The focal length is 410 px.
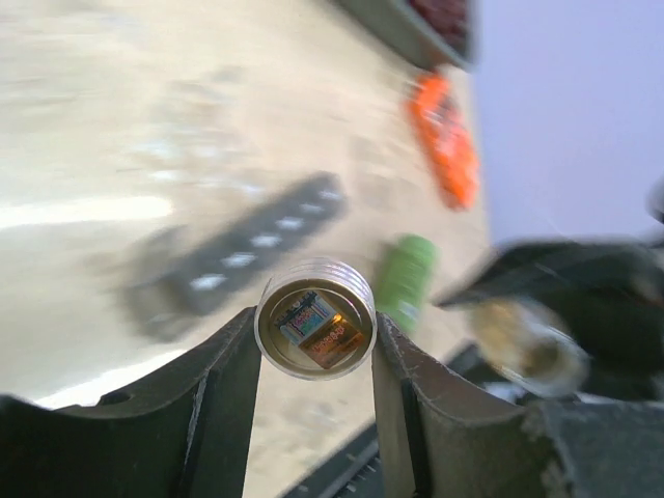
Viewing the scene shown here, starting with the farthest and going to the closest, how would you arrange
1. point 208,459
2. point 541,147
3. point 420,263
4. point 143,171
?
point 541,147
point 420,263
point 143,171
point 208,459

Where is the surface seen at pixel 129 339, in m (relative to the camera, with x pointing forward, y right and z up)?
(0.235, -0.123, -0.051)

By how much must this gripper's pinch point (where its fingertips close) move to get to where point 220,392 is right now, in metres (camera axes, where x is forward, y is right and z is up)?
(-0.058, -0.018, -0.007)

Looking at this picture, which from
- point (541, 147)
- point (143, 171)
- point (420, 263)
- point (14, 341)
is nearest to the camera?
point (14, 341)

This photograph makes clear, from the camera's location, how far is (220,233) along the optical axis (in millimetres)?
289

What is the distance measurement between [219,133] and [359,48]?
233 millimetres

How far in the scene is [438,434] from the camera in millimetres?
56

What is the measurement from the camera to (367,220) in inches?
17.04

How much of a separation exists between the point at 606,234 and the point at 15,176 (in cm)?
76.5

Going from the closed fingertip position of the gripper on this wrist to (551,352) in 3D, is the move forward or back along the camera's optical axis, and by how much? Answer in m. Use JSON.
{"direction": "forward", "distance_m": 0.066}

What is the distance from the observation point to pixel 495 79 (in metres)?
0.738

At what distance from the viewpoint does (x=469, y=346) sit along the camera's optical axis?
62.8cm

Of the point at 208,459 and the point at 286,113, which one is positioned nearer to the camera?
the point at 208,459

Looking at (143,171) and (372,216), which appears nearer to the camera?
(143,171)

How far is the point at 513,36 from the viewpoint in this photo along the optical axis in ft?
2.338

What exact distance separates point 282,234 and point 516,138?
592 mm

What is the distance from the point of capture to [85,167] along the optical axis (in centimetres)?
22.3

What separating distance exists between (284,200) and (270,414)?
0.543 feet

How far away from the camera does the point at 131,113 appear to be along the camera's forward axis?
245mm

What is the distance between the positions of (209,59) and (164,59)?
3.7cm

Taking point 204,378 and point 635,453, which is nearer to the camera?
point 635,453

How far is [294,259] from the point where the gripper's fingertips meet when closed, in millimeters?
199

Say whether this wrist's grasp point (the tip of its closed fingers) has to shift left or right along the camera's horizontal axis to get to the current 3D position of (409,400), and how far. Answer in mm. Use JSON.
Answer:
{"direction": "right", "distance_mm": 22}

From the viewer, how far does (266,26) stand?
0.339 m

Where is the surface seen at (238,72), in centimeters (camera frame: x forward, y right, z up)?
(31.2, -7.8, 14.0)

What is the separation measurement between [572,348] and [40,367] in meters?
0.273

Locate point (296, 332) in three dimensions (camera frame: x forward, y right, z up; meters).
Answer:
(0.134, -0.014, -0.026)
